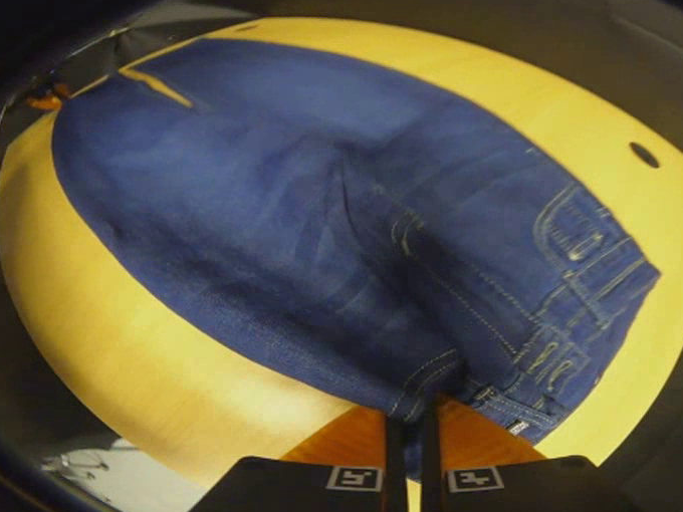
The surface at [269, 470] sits 7.0 centimeters from the camera.
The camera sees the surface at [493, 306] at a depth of 17.2 centimeters.
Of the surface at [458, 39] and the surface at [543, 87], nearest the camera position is the surface at [543, 87].
